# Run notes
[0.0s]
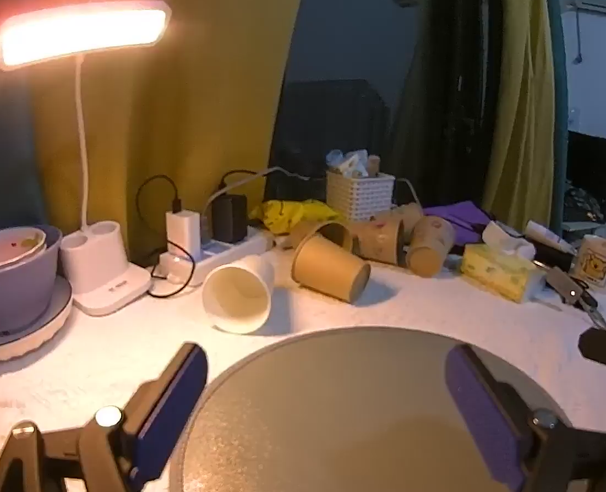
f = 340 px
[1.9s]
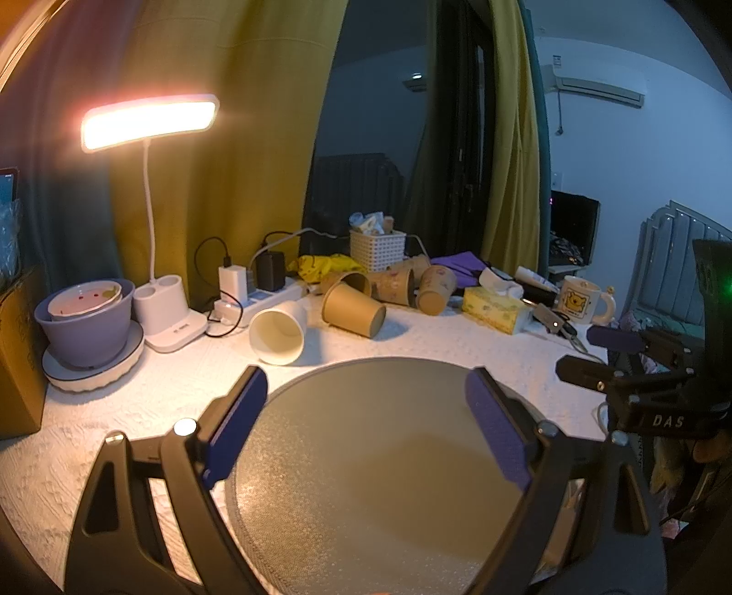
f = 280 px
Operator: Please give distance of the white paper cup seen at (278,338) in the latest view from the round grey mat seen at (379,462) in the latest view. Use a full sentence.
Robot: From the white paper cup seen at (278,338) in the latest view to the round grey mat seen at (379,462) in the latest view it is 199 mm.
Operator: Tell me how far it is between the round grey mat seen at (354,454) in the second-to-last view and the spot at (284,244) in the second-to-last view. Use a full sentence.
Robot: From the round grey mat seen at (354,454) in the second-to-last view to the spot at (284,244) in the second-to-last view it is 376 mm.
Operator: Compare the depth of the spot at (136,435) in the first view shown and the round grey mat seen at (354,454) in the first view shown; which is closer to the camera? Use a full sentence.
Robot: Of the spot at (136,435) in the first view shown and the round grey mat seen at (354,454) in the first view shown, the lower depth value goes to the spot at (136,435) in the first view shown.
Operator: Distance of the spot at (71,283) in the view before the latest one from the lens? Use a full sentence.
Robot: The camera is separated from the spot at (71,283) in the view before the latest one by 331 mm.
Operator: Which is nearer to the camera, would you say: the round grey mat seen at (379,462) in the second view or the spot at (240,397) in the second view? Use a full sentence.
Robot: Of the spot at (240,397) in the second view and the round grey mat seen at (379,462) in the second view, the one nearer the lens is the spot at (240,397) in the second view.
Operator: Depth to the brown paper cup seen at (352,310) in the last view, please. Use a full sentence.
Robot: The distance between the lens and the brown paper cup seen at (352,310) in the last view is 394 mm.
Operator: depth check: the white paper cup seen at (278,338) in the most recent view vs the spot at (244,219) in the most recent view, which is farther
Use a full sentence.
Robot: From the camera's viewpoint, the farther of the white paper cup seen at (278,338) in the most recent view and the spot at (244,219) in the most recent view is the spot at (244,219) in the most recent view.
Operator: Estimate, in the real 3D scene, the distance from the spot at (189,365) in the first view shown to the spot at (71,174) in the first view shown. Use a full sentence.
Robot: The distance separating the spot at (189,365) in the first view shown and the spot at (71,174) in the first view shown is roughly 355 mm.
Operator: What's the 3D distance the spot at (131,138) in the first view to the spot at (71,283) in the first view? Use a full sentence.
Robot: A string stretched from the spot at (131,138) in the first view to the spot at (71,283) in the first view would measure 191 mm.
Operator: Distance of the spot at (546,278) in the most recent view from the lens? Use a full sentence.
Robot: Along the camera's viewing axis, the spot at (546,278) in the most recent view is 1071 mm out.
